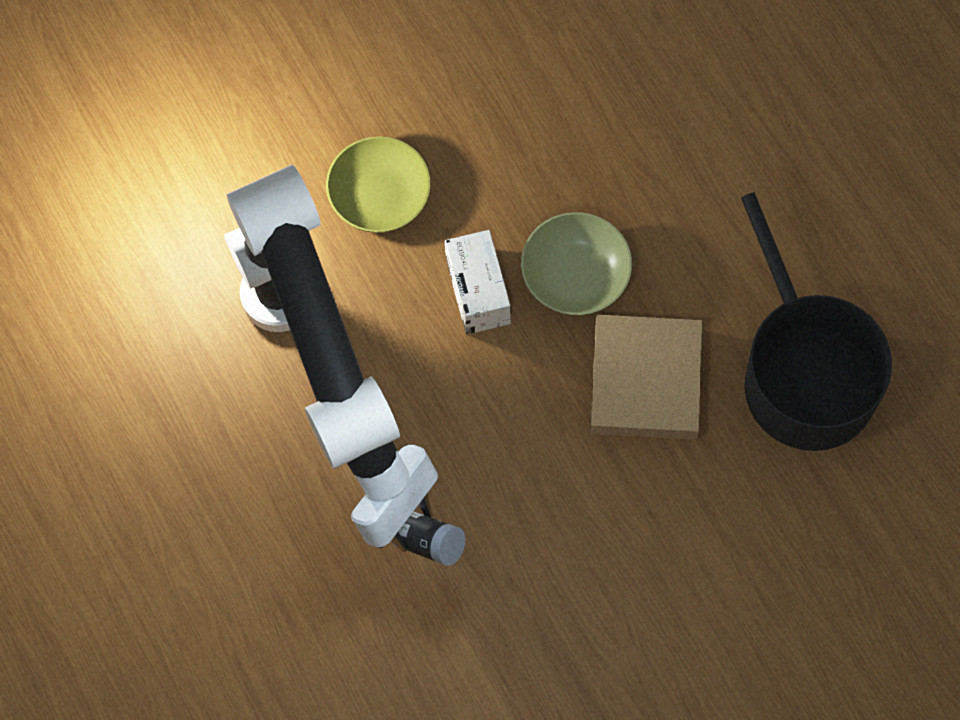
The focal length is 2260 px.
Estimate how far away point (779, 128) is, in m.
3.438
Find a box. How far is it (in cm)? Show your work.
Location: (477, 282)
Endpoints: (465, 236), (490, 328)
Size in the image = √((490 − 465)² + (328 − 236)²) = 95 px
Actual size ≈ 14.1 cm
Depth = focal length × actual size ÷ size in the image = 2260 × 14.1 ÷ 95 = 335.4 cm
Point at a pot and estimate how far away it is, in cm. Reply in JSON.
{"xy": [812, 361], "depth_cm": 330.5}
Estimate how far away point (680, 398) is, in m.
3.250
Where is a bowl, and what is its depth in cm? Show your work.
Location: (378, 184)
Endpoints: (326, 185), (429, 185)
Size in the image = 429 − 326 = 103 px
Actual size ≈ 15.5 cm
Depth = focal length × actual size ÷ size in the image = 2260 × 15.5 ÷ 103 = 340.1 cm
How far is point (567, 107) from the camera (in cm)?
345.4
